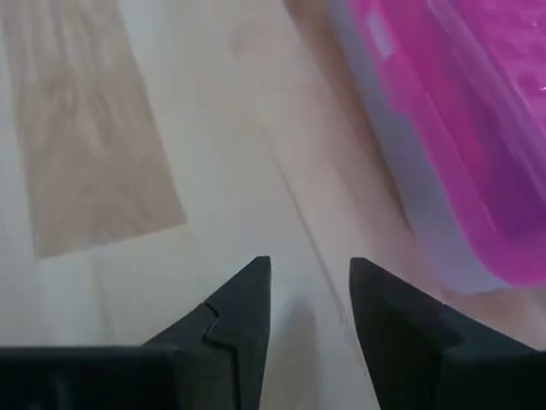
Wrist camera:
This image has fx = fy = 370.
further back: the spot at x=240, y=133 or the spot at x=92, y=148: the spot at x=240, y=133
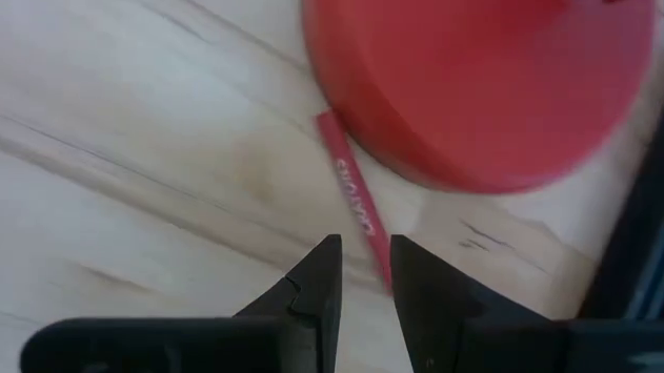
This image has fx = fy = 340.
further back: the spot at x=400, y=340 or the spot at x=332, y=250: the spot at x=400, y=340
